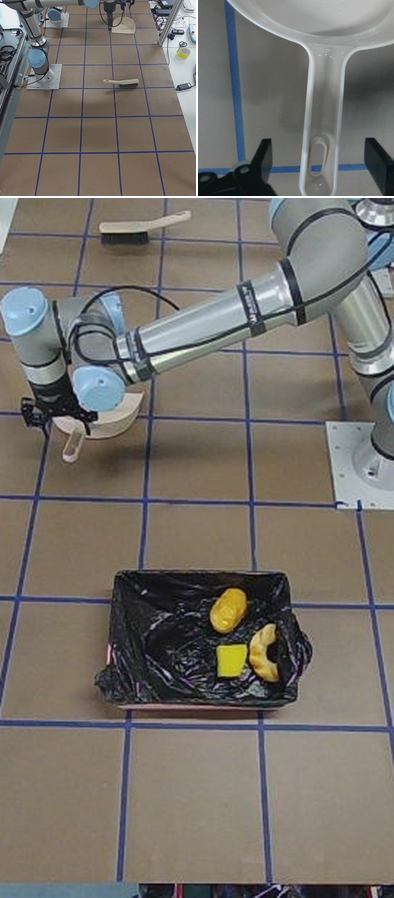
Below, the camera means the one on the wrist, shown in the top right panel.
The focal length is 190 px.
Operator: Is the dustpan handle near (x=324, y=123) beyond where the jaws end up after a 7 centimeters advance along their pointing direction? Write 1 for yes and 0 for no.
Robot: 0
